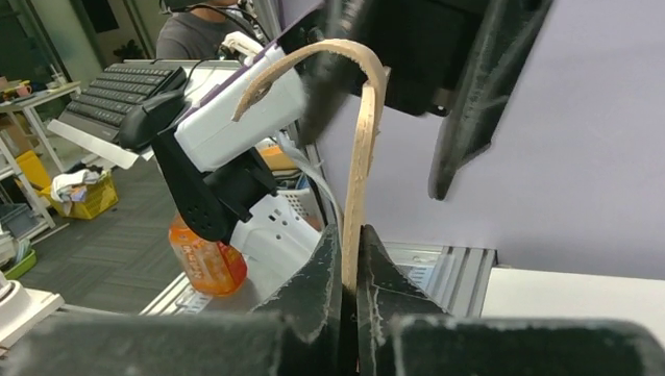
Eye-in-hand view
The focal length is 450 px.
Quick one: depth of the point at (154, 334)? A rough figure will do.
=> Approximately 3 centimeters.
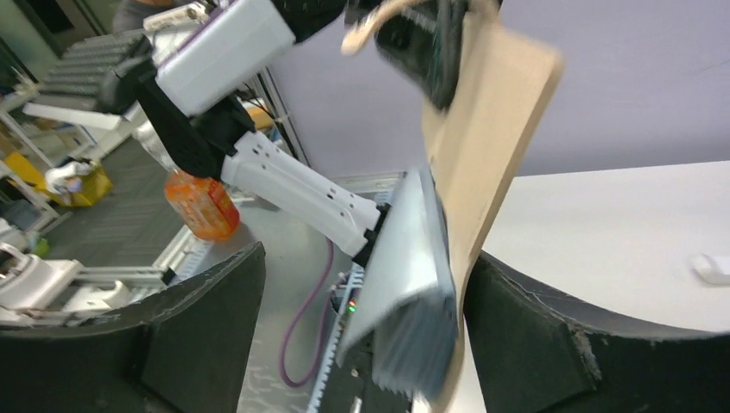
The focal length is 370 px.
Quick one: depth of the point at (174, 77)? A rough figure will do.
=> Approximately 37 centimeters.
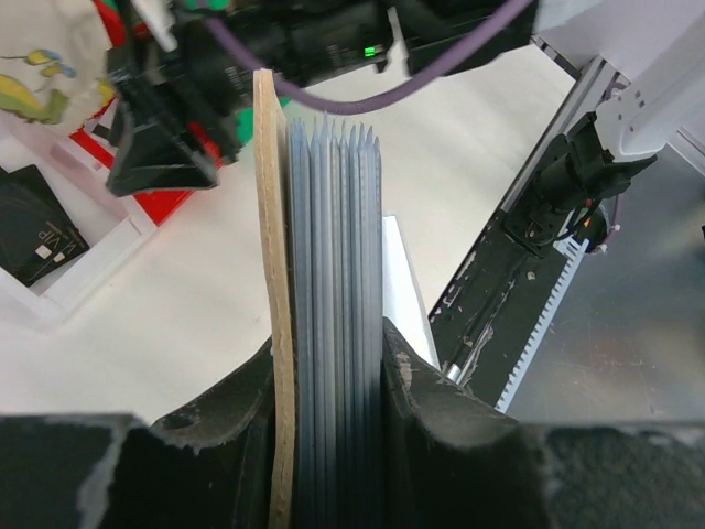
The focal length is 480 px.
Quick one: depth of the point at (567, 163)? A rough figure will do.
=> Approximately 58 centimeters.
